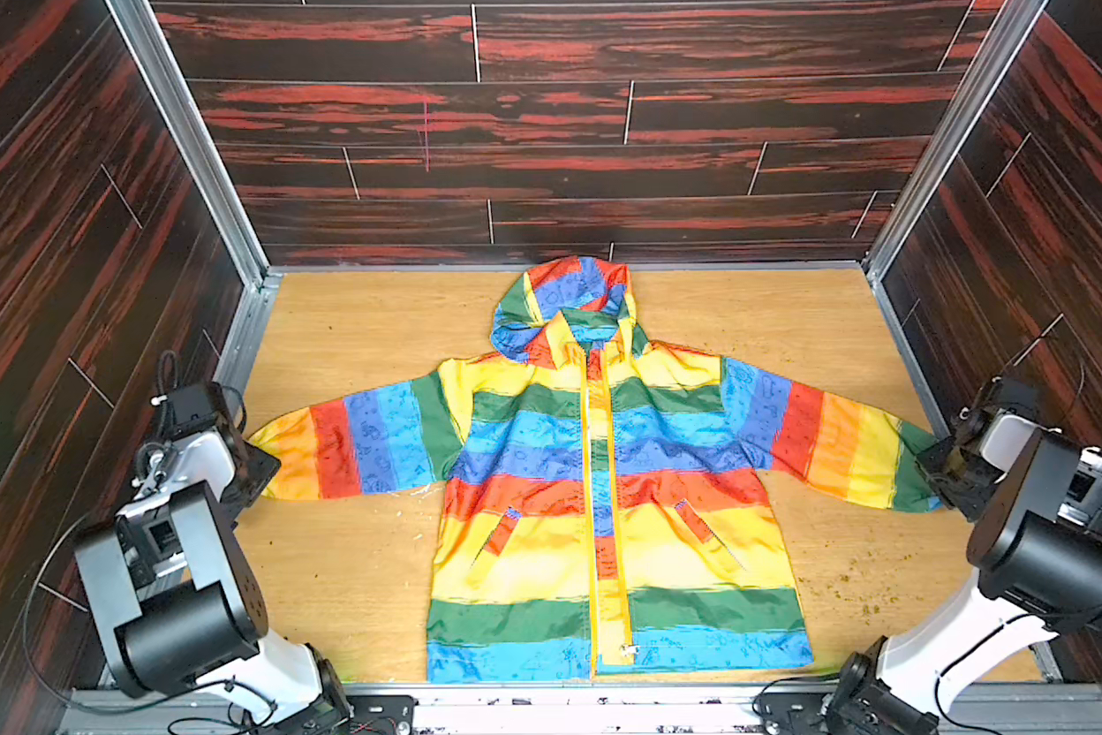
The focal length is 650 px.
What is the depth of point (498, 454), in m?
0.964
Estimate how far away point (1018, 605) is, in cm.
51.6
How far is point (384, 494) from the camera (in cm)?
94.5
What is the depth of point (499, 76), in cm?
94.5
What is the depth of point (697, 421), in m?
1.011
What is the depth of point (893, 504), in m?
0.922
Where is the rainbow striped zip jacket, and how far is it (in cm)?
(595, 488), 94.4 cm
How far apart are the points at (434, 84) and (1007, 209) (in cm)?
84.0
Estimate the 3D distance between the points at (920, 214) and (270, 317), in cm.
116.4
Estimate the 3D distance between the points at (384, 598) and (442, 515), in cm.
12.9
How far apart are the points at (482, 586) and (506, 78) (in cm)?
71.2
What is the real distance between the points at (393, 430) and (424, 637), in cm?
31.0
